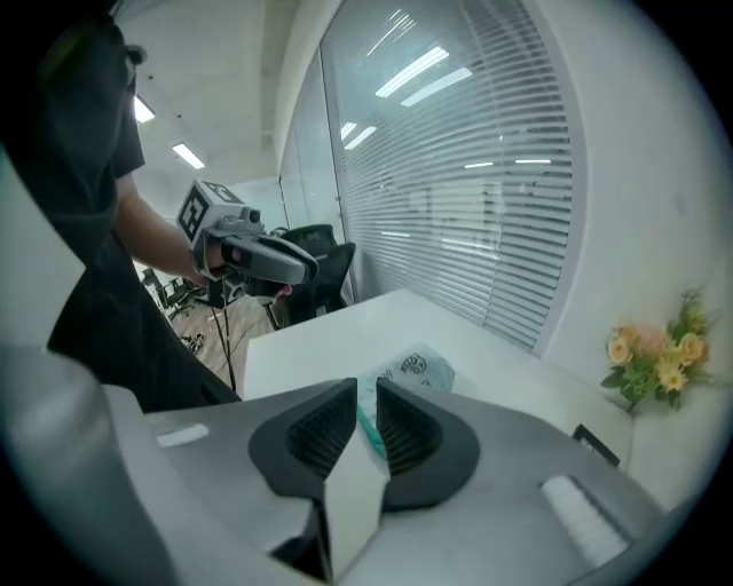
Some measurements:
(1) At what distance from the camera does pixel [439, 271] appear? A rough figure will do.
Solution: 57 cm
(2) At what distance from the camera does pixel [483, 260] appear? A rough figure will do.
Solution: 42 cm
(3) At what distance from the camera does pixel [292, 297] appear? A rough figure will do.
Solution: 98 cm
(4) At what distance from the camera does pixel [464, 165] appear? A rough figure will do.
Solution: 36 cm
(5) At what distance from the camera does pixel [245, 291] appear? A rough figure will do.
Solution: 22 cm
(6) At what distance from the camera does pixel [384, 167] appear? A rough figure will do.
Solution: 63 cm
